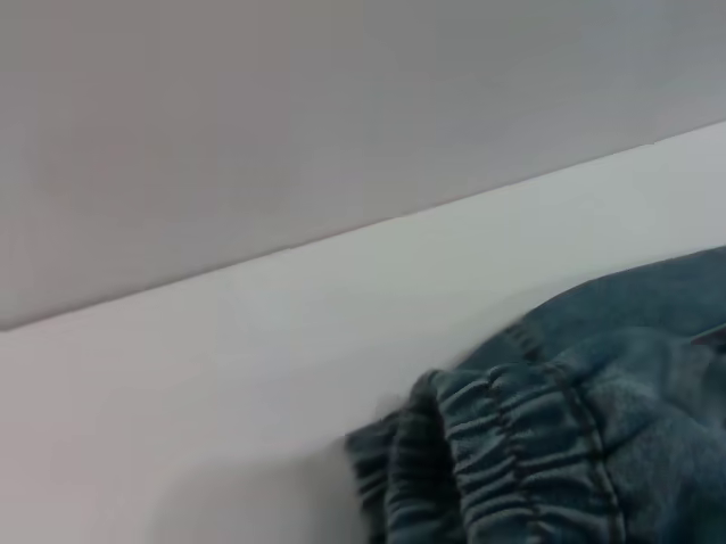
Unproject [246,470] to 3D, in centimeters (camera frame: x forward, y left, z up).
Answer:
(30.0, 5.0, -8.6)

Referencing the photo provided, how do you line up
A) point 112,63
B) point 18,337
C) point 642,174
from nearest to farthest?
point 112,63 → point 18,337 → point 642,174

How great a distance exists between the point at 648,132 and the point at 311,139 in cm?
23.1

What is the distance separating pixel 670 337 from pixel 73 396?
0.929 ft

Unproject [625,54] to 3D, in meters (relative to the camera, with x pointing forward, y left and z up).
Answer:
(0.369, -0.138, 0.115)

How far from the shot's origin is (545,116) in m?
0.382

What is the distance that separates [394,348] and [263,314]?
2.69 inches

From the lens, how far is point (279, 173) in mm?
335

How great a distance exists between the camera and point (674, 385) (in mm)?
322

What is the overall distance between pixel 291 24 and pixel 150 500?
204 mm

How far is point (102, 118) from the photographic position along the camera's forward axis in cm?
27.6

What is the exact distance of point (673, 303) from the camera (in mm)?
354

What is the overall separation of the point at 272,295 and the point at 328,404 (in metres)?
0.069

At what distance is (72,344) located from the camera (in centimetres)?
33.4

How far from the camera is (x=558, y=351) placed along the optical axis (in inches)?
12.86

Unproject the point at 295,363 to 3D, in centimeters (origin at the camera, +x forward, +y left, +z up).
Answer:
(33.3, 3.3, -4.4)

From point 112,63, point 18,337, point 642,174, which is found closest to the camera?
point 112,63

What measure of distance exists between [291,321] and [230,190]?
72 millimetres

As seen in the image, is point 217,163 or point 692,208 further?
point 692,208

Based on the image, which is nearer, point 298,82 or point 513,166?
point 298,82

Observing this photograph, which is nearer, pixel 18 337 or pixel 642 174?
pixel 18 337

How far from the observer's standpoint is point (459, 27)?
0.312 metres

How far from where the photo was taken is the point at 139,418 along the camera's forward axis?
0.312 metres
